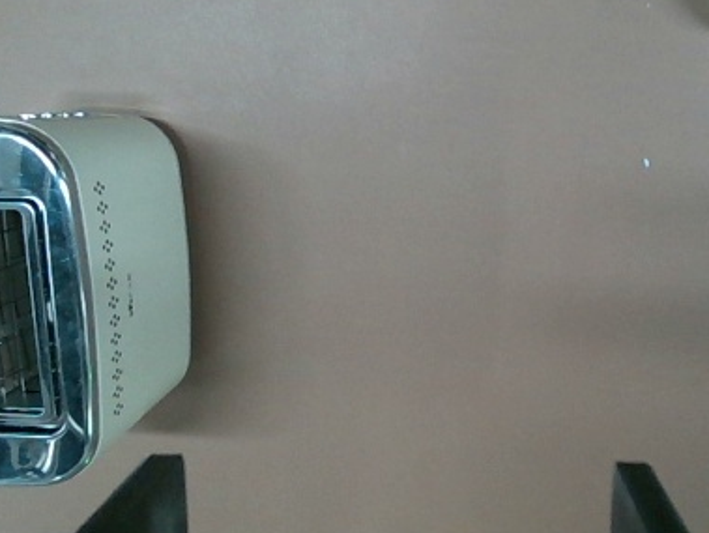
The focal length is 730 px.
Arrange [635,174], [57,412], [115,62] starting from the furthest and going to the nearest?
1. [115,62]
2. [635,174]
3. [57,412]

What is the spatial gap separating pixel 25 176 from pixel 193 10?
216 mm

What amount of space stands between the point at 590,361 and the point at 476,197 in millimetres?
174

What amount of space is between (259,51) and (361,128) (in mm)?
106

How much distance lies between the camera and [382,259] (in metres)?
0.628

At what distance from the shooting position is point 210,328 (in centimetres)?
67.2

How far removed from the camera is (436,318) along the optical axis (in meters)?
0.631

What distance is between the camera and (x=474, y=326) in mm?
626

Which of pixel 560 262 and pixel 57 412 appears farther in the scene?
pixel 560 262

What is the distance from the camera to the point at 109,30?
62.9 centimetres

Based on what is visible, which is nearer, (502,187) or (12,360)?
(12,360)

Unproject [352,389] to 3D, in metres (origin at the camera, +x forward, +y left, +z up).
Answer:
(0.660, 0.000, -0.110)

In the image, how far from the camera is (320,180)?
0.623m

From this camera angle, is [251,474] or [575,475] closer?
[575,475]

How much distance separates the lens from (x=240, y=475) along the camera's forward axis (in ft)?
2.299

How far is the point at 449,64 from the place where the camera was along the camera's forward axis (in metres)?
0.581

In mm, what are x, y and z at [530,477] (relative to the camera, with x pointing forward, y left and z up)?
(647, -158, -190)

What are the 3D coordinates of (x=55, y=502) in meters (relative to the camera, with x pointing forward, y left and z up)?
(0.743, 0.283, -0.224)

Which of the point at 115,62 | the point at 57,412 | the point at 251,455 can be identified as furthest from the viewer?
the point at 251,455

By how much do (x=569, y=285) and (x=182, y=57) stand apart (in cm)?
37.9

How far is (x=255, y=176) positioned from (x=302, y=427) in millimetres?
231

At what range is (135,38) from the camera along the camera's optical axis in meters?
0.626

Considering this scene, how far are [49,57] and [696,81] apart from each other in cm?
54.2
